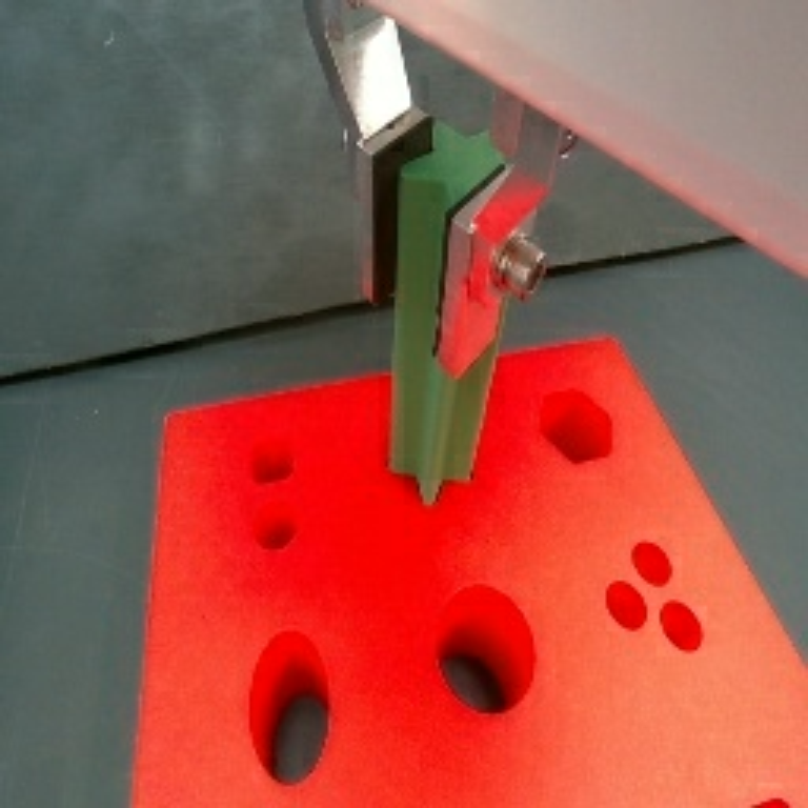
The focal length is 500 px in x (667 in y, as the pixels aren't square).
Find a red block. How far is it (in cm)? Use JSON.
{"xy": [639, 661], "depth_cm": 17.5}
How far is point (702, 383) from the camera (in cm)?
32.0
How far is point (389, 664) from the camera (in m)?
0.171
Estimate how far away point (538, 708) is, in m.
0.165
